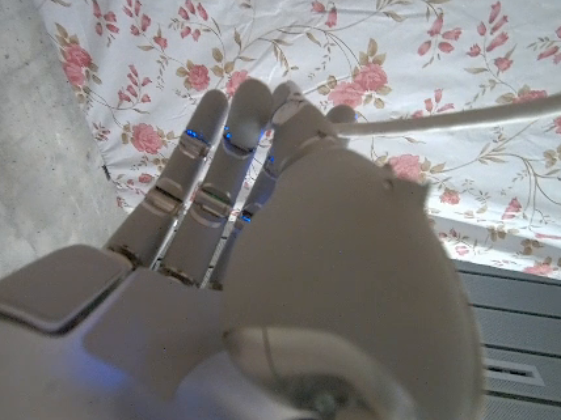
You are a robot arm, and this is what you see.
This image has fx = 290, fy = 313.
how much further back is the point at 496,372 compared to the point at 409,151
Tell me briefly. My estimate is 80.2 cm.
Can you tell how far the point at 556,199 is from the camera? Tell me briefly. The depth is 71.1 cm.
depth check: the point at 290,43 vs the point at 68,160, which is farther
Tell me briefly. The point at 68,160, by depth.
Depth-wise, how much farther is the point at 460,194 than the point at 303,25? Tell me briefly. By about 18.6 cm.
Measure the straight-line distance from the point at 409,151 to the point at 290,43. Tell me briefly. It comes to 31.9 cm.
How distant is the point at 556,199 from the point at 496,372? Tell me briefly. About 110.1 cm.
